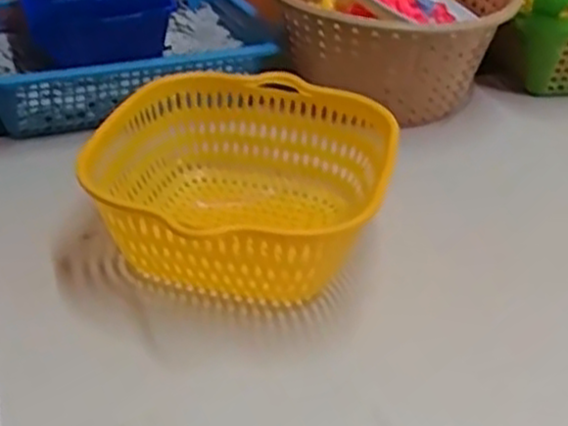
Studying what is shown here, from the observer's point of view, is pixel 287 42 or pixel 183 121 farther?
pixel 287 42

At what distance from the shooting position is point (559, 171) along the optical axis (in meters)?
0.725

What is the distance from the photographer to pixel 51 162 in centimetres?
67.1

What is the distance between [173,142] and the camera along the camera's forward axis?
617 millimetres

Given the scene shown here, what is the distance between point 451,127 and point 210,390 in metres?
0.389

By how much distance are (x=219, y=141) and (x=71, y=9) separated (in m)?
0.181

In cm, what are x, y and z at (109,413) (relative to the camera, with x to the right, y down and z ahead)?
(-9.9, 11.4, 44.4)

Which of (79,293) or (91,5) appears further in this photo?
(91,5)

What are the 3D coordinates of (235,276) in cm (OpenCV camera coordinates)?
(-3.0, 4.0, 48.9)

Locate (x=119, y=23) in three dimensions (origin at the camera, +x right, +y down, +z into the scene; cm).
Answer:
(-15.0, -17.3, 70.2)

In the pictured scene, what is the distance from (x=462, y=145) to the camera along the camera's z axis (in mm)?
722

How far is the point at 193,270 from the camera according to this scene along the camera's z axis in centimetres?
49.3

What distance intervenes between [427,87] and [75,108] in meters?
0.308

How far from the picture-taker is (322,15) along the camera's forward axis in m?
0.672

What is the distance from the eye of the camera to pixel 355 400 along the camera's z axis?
44.7 cm

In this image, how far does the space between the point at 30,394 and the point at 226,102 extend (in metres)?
0.280

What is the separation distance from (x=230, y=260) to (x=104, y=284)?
108 millimetres

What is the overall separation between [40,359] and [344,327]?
0.183m

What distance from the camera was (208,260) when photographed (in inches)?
18.63

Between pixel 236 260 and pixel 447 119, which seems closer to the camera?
pixel 236 260

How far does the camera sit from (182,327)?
49.8 cm

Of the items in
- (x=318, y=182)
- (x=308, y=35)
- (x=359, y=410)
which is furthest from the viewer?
(x=308, y=35)

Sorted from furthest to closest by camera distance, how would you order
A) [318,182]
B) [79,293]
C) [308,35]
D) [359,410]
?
[308,35], [318,182], [79,293], [359,410]
